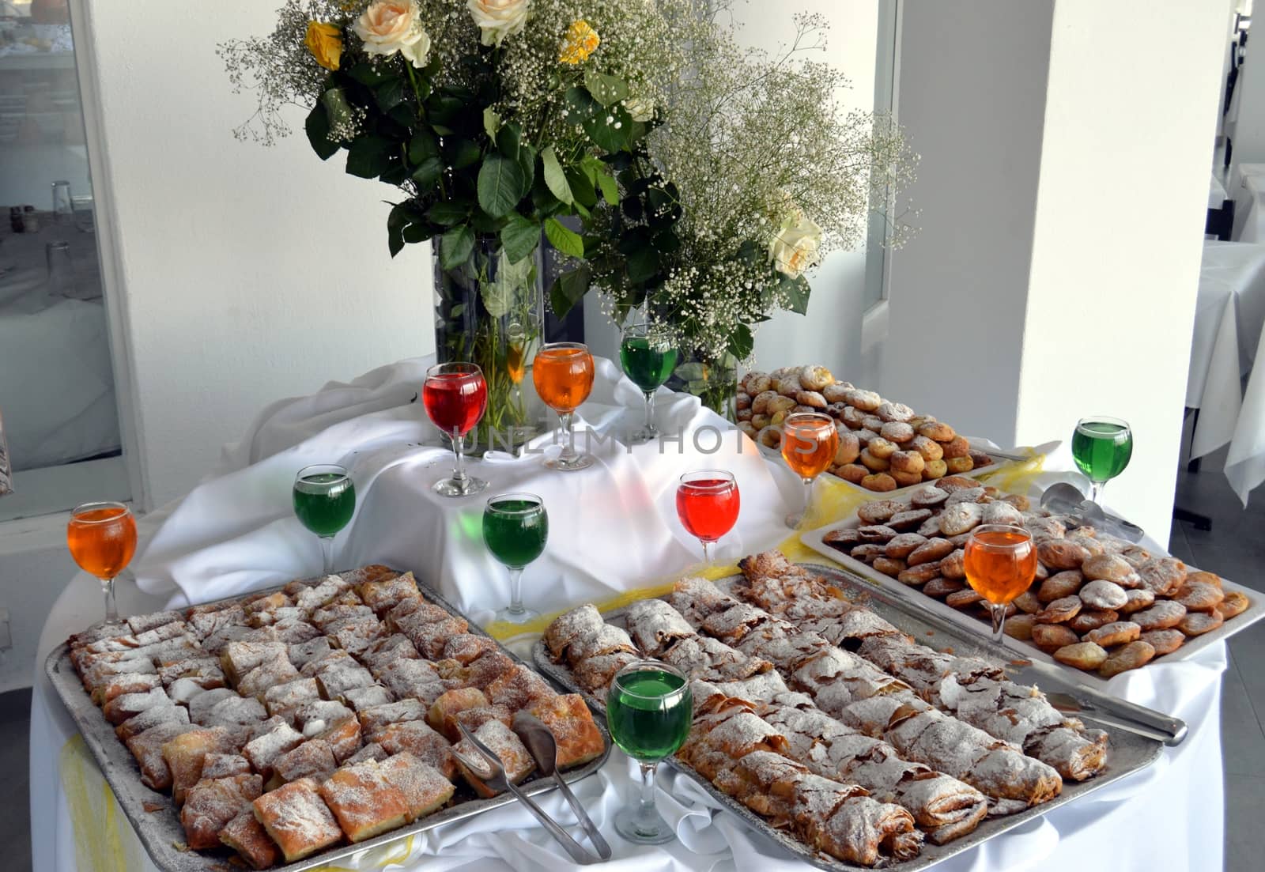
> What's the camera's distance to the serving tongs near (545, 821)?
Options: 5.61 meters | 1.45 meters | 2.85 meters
1.45 meters
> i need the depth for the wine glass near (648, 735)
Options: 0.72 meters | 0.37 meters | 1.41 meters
1.41 meters
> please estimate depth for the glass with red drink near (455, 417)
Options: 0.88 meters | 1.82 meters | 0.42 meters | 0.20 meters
1.82 meters
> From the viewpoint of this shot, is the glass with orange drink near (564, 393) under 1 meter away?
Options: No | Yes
No
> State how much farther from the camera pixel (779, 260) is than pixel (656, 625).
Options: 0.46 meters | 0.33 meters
0.33 meters
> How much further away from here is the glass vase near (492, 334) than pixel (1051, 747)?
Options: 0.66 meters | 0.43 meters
0.43 meters
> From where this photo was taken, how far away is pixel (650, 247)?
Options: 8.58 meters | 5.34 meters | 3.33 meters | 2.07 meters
2.07 meters
